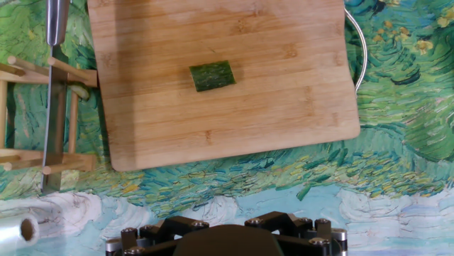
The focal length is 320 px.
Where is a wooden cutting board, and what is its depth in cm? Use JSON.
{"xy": [287, 107], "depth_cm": 43.3}
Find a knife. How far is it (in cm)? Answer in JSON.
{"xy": [59, 13], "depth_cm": 34.9}
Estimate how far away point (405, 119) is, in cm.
45.2
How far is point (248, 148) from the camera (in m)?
0.434
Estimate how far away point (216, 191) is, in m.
0.451
